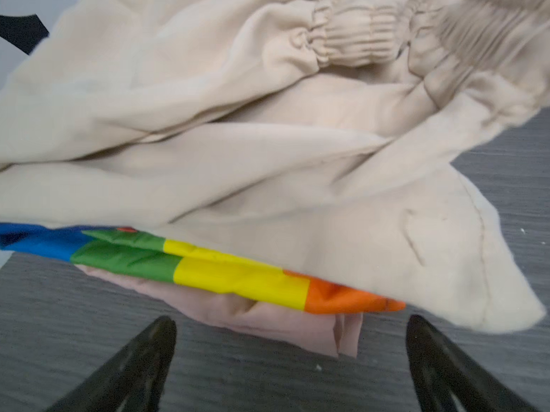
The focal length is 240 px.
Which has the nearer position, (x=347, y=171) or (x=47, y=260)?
(x=347, y=171)

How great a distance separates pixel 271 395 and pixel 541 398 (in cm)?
13.6

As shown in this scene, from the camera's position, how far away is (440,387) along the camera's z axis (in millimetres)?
79

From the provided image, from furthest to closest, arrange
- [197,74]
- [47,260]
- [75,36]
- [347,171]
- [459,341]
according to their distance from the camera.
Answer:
[47,260]
[75,36]
[459,341]
[197,74]
[347,171]

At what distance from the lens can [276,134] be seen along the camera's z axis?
0.095 metres

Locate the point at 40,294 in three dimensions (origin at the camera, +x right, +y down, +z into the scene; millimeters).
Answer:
(-164, 57, 178)

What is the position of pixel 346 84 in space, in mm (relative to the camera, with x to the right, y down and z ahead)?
(34, -54, 109)

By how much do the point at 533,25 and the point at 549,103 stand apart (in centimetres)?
2.3

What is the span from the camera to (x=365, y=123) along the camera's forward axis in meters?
0.103

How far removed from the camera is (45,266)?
19.0cm

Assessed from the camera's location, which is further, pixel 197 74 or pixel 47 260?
pixel 47 260

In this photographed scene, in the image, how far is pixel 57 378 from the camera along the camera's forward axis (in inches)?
5.80

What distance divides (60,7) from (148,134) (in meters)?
0.334

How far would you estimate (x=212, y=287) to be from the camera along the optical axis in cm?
12.4

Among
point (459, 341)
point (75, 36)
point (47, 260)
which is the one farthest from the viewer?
point (47, 260)

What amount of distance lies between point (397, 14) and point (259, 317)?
145mm

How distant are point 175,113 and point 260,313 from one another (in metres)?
0.096

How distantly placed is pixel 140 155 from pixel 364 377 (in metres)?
0.156

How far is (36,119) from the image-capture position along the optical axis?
11.3cm

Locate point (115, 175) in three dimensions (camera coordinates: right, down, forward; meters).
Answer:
(-0.068, -0.012, 0.105)

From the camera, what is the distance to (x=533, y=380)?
0.120 metres

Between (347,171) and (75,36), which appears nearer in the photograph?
(347,171)

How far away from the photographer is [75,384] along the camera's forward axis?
14.4cm
